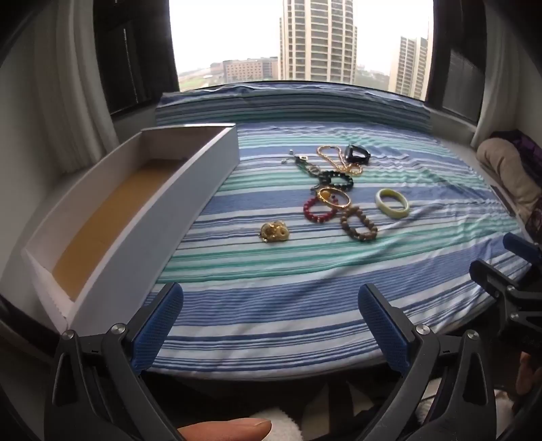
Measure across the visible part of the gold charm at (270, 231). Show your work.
Physical span ~ 4.6 cm
Edges: (259, 232), (288, 230)
Span in the image = sqrt((288 - 259)**2 + (232 - 230)**2) = 29 px
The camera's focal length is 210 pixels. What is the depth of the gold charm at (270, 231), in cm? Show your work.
Distance from the camera = focal length * physical span / span in the image = 210 * 4.6 / 29 = 33.3 cm
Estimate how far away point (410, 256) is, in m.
0.289
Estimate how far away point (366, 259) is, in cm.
29.3
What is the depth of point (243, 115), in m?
0.688
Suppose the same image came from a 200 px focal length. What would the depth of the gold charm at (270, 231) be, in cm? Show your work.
Distance from the camera = focal length * physical span / span in the image = 200 * 4.6 / 29 = 31.7 cm
